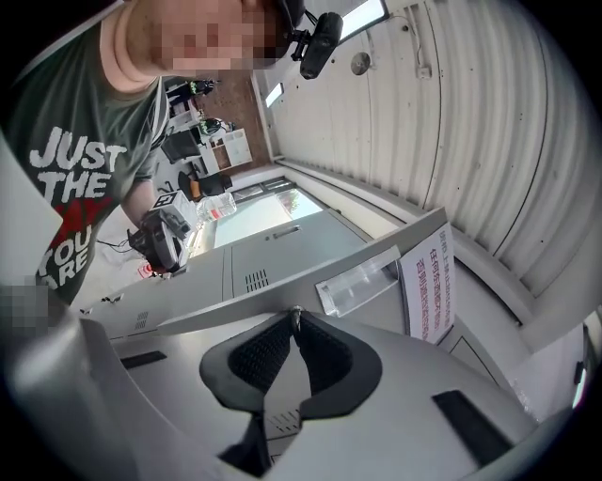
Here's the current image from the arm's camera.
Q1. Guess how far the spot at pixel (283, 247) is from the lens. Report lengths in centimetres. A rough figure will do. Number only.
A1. 46

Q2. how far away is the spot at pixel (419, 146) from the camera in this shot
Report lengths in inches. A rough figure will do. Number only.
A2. 33

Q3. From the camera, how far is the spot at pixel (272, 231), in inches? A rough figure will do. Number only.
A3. 22

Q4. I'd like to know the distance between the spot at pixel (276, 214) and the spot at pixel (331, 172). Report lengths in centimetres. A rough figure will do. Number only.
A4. 115

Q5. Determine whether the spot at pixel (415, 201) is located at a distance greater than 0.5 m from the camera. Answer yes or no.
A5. yes

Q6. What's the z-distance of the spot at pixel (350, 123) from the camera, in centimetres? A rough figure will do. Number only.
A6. 139

